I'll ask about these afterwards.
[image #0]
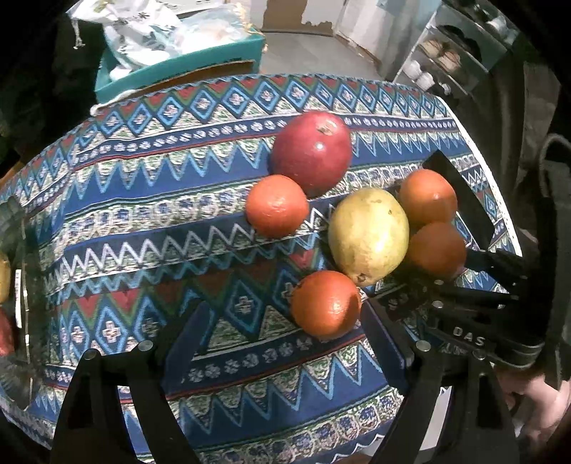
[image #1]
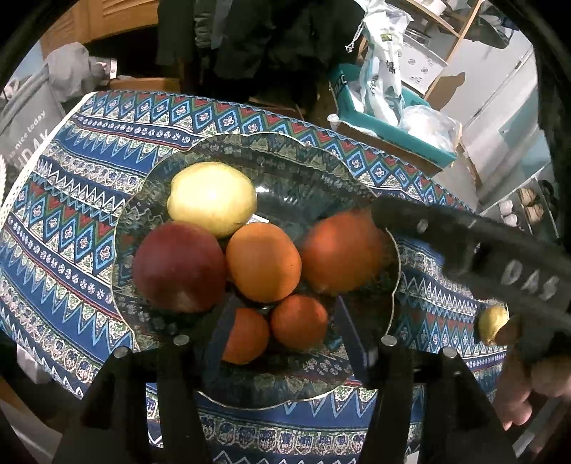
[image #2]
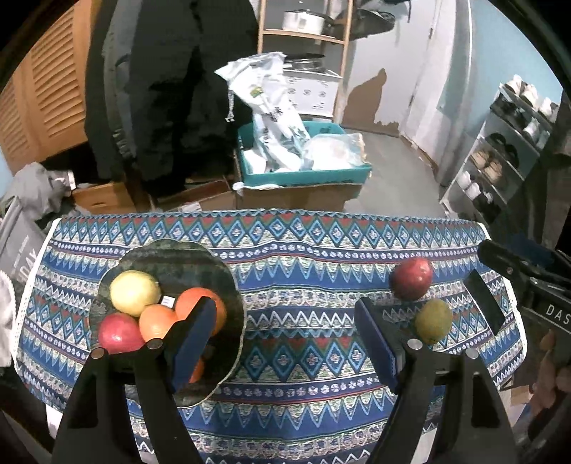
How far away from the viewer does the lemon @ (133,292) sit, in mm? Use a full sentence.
The z-distance from the camera to the lemon @ (133,292) is 241 millimeters.

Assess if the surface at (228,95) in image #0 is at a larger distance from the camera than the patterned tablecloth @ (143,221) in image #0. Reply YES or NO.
YES.

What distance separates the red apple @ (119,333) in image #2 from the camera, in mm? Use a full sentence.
The distance from the camera to the red apple @ (119,333) in image #2 is 194 millimeters.

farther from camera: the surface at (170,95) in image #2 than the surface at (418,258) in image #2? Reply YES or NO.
YES.

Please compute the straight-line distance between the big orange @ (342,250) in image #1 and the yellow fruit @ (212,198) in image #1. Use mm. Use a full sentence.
As the crow flies, the big orange @ (342,250) in image #1 to the yellow fruit @ (212,198) in image #1 is 107 millimeters.

